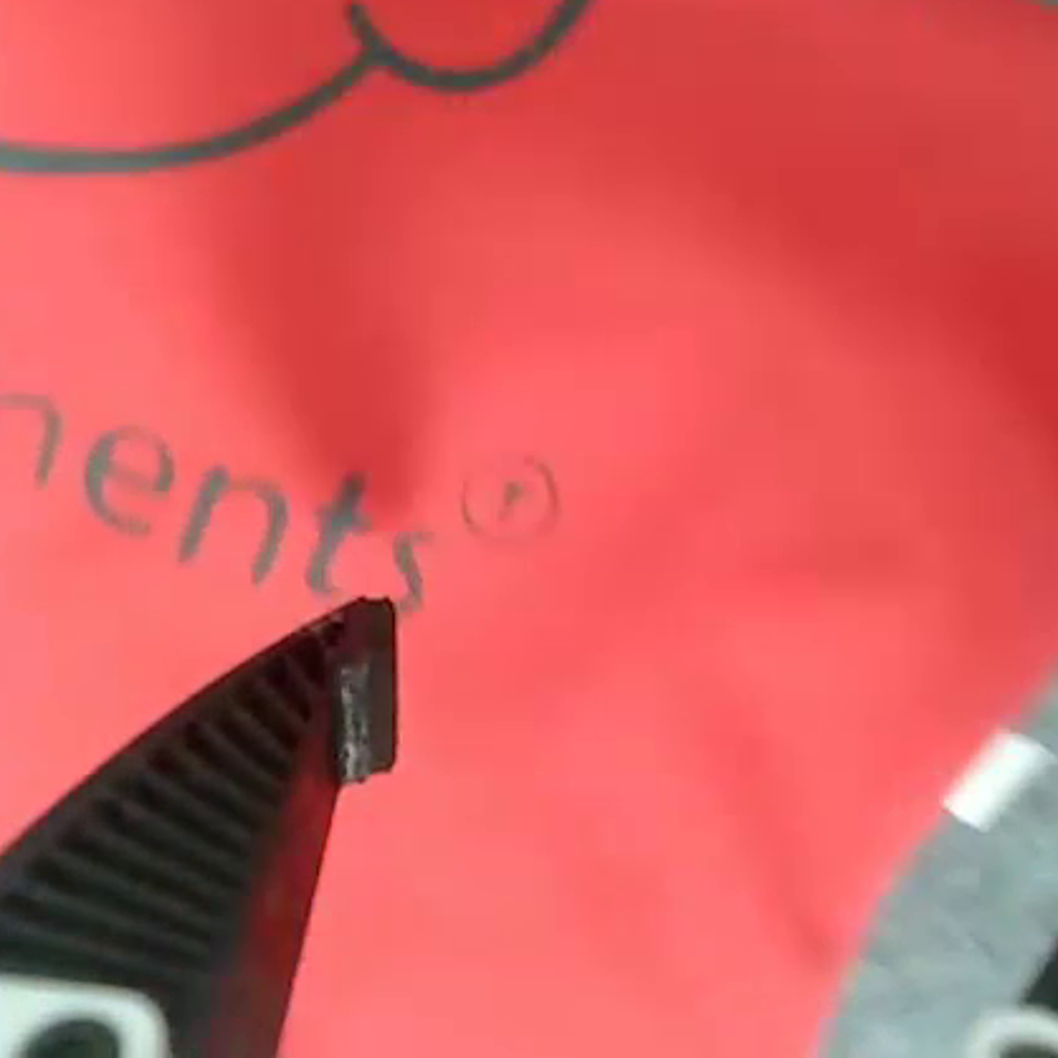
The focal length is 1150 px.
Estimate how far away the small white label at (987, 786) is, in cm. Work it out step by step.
Actual size ≈ 1.9 cm
Edge pixels: (958, 819), (1029, 740)
Apparent size = √((1029 − 958)² + (819 − 740)²) = 106 px
Depth = focal length × actual size ÷ apparent size = 1150 × 1.9 ÷ 106 = 20.6 cm
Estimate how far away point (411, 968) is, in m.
0.22
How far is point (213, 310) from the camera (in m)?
0.17
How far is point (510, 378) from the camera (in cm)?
17.1
